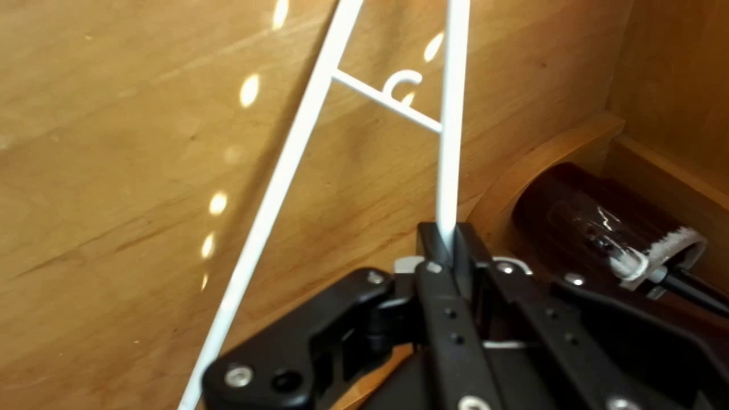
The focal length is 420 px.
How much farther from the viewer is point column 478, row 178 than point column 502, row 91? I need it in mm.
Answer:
Point column 478, row 178 sits 42 mm further back.
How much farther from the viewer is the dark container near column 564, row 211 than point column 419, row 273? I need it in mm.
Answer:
The dark container near column 564, row 211 sits 107 mm further back.
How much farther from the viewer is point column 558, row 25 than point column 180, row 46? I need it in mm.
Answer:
Point column 558, row 25 sits 83 mm further back.
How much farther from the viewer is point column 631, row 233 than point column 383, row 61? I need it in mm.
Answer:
Point column 631, row 233 sits 45 mm further back.
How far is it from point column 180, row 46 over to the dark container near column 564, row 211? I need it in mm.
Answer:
Somewhere around 203 mm.
